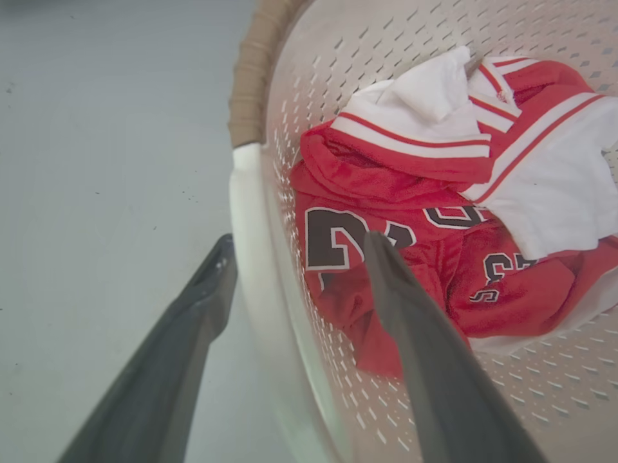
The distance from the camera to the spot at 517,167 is 223 millimetres.
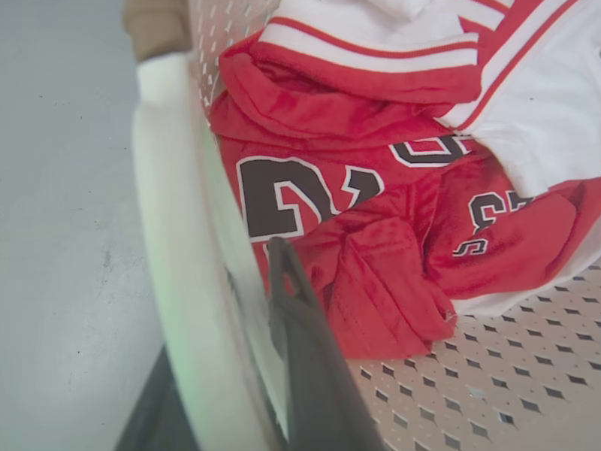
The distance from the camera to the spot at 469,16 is 209 millimetres.
